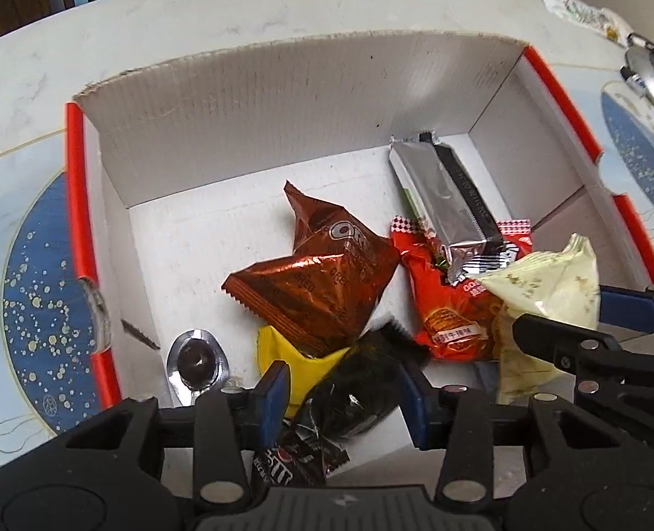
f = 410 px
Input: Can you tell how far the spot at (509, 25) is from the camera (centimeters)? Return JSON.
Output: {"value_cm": 41.5}
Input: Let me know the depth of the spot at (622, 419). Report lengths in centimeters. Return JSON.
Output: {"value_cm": 8.6}
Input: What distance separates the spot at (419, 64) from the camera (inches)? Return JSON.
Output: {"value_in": 9.1}
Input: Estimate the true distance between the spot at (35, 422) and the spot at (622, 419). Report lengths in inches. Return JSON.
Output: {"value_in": 11.4}
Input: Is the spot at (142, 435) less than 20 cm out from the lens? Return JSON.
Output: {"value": true}
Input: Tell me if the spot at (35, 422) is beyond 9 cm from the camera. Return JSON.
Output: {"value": true}
